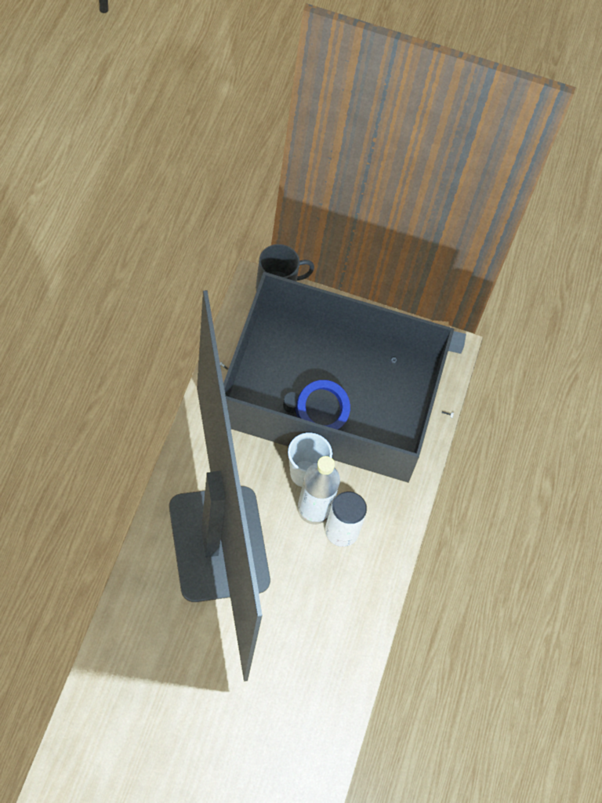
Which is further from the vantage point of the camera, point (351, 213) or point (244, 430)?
point (351, 213)

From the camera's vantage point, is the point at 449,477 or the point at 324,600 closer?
the point at 324,600

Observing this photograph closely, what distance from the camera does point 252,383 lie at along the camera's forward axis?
2782 mm

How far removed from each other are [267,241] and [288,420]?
132.8cm

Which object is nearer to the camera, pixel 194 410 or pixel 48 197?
pixel 194 410

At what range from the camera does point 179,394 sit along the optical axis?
3620 millimetres

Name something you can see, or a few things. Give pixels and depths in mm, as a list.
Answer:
- bottle (318, 491): 2524 mm
- monitor (222, 521): 2448 mm

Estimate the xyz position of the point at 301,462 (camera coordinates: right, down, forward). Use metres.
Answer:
(0.001, 0.120, 2.711)

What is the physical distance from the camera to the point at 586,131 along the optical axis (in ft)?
13.65

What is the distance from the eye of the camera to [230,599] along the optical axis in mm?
2477

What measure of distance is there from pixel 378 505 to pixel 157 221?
147.9cm

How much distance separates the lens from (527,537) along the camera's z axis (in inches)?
138.86

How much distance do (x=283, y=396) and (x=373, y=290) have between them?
81.8cm

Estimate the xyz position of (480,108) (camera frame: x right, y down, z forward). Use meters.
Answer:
(0.368, -0.601, 2.823)

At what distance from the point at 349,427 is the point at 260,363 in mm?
228

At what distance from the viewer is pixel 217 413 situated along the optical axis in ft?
7.69

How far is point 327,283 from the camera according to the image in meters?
3.55

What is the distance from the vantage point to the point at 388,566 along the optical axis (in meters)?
2.63
